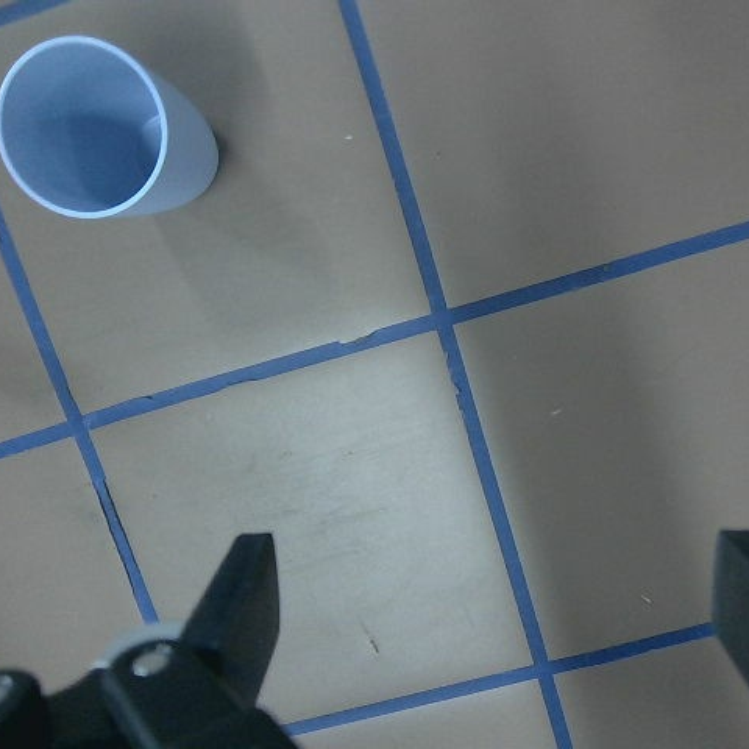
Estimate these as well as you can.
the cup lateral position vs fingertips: left by 0.204 m
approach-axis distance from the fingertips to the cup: 0.260 m
